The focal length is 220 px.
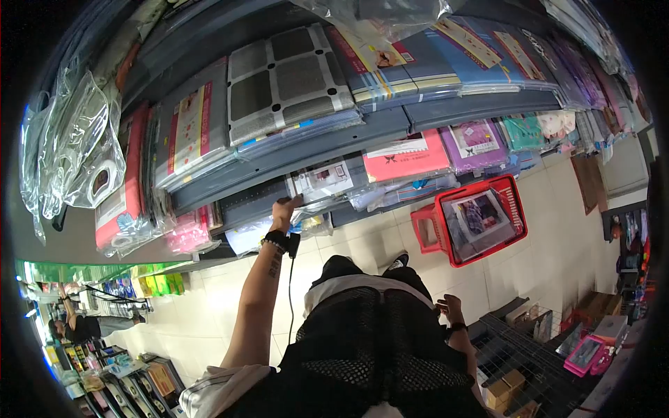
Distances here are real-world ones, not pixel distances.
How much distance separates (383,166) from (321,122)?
1.053ft

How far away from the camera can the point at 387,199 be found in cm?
132.1

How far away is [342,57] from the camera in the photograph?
1.184ft

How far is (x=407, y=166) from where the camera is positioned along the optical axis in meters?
0.635

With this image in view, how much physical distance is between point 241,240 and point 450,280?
4.873 ft

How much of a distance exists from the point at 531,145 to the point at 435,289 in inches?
48.29

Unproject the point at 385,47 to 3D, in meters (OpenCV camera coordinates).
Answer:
(0.103, -0.361, 0.365)

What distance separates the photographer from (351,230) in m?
1.497

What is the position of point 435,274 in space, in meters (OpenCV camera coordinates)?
(0.726, 0.479, 1.440)

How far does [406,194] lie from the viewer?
1.336m

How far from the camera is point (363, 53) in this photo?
36.9 centimetres

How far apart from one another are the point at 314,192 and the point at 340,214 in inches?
30.78

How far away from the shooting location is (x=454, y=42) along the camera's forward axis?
14.11 inches

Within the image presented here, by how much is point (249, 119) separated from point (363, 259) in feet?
4.230

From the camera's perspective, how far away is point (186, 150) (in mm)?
357

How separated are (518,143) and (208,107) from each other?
1058mm

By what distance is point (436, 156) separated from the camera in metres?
0.627

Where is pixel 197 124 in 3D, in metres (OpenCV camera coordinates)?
(-0.301, -0.183, 0.359)
